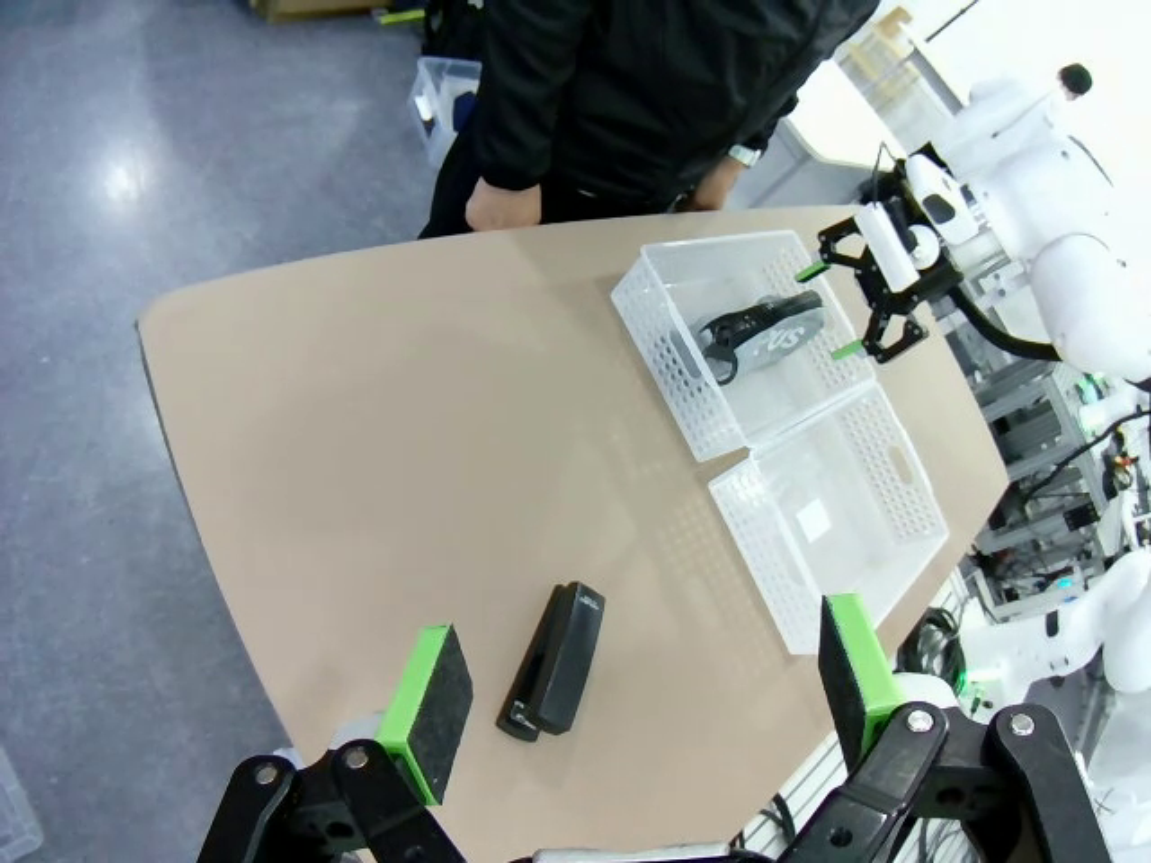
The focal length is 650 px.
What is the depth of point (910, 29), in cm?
264.9
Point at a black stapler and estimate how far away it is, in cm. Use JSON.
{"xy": [545, 693], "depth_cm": 40.6}
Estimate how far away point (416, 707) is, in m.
0.110
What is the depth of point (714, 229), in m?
0.793
